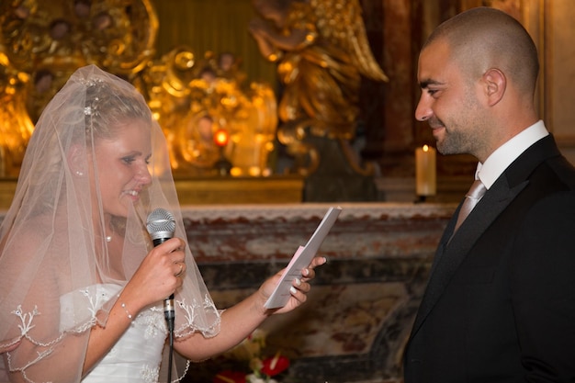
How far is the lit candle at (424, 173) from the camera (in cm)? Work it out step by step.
Opposite edges: (425, 144), (426, 196)
Physical span ~ 35.6 cm
Apparent span = sqrt((426 - 425)**2 + (196 - 144)**2) = 52 px
Focal length ~ 840 px
Distance from the camera = focal length * physical span / apparent span = 840 * 35.6 / 52 = 575.1 cm
